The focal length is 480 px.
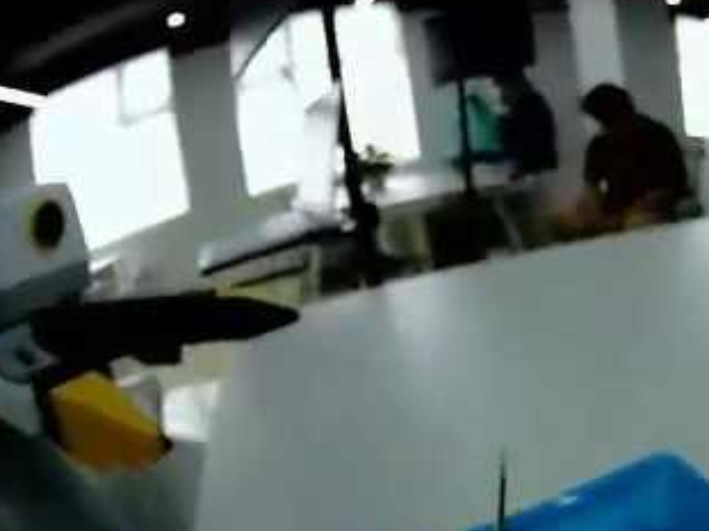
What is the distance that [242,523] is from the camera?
310 millimetres

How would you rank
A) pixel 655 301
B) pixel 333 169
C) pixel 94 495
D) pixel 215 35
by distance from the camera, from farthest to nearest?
pixel 215 35 → pixel 333 169 → pixel 655 301 → pixel 94 495

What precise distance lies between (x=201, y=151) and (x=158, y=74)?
0.864 m

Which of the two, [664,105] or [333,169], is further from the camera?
[664,105]

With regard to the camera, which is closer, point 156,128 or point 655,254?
point 655,254

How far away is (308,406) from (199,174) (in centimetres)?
399.9

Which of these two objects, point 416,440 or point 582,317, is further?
point 582,317

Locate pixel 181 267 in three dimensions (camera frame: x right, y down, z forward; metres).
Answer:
(-1.587, -0.020, 4.219)

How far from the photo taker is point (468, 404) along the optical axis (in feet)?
1.290

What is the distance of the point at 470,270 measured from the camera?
80.0 centimetres

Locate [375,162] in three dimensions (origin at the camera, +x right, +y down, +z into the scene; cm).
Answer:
(11.5, -68.3, 320.2)

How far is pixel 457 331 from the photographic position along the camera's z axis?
0.557 metres

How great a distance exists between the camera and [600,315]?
50.6 cm

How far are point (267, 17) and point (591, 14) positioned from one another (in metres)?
3.560

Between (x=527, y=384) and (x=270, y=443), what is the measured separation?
240mm

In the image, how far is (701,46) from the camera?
3.711m

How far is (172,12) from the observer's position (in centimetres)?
354.0

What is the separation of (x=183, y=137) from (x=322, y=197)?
11.861 ft

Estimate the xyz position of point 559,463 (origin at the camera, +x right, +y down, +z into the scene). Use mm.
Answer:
(135, 135, 287)

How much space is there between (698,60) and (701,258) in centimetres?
474.1

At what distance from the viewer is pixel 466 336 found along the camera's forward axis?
53.9cm

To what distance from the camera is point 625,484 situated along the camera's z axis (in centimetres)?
19.2

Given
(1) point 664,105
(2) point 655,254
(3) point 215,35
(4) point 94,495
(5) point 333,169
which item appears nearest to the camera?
(4) point 94,495
